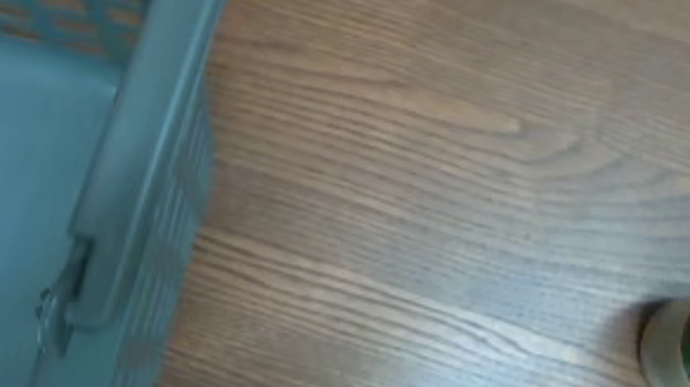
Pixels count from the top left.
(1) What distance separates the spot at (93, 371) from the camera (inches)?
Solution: 7.1 in.
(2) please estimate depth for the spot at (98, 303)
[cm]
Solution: 17.2 cm.
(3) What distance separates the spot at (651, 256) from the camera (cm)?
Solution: 45.5 cm.
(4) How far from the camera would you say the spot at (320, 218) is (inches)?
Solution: 18.0 in.
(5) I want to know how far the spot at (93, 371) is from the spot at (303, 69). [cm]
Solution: 32.1 cm.
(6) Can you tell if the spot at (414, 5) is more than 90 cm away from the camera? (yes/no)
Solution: No.
